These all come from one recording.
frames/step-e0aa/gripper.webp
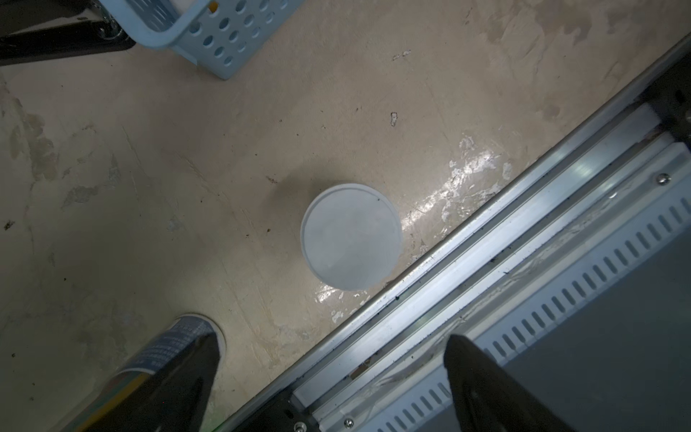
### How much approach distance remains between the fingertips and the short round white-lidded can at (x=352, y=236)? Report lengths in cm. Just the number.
6.4

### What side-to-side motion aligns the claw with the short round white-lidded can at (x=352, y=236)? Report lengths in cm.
1.0 right

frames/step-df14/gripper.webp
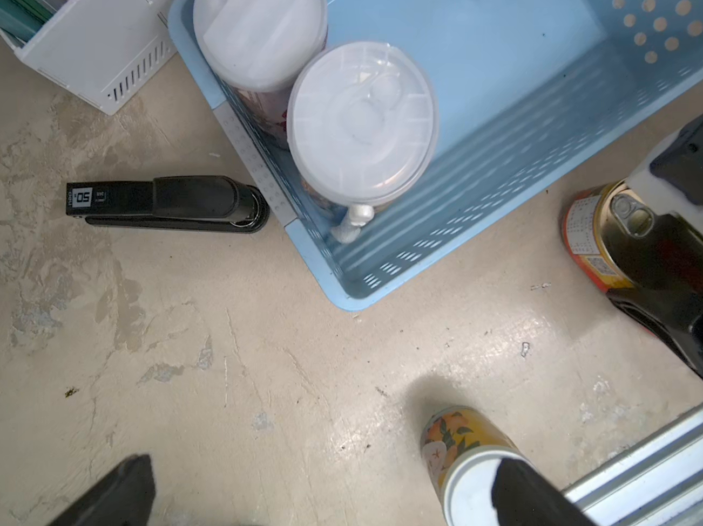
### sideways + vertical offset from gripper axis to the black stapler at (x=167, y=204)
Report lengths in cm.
11.0 left, then 1.4 up

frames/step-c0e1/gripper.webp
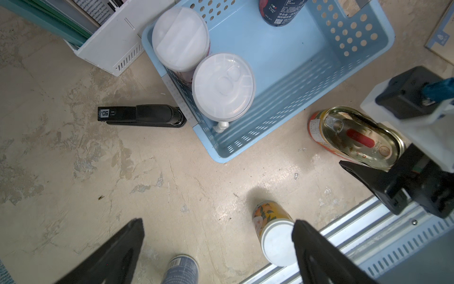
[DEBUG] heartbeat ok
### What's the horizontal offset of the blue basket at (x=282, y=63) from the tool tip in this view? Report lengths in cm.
11.6 right

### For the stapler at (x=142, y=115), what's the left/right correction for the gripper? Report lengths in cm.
12.2 left

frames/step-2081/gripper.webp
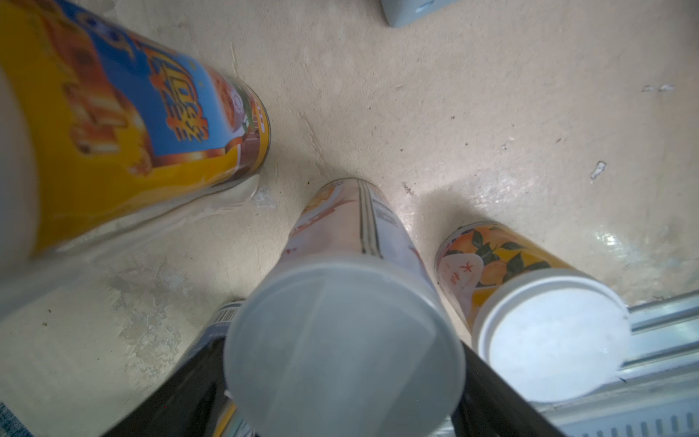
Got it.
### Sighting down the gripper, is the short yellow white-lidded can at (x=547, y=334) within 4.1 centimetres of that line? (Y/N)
N

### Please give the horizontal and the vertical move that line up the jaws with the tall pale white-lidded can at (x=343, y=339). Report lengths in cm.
0.1 right, then 3.4 up

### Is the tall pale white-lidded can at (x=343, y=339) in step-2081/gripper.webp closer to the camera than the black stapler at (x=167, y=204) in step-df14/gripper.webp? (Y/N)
Y

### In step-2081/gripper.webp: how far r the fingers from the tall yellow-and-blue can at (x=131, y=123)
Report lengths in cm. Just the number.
9.5

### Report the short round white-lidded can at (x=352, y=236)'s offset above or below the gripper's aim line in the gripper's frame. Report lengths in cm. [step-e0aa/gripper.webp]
0.7 up

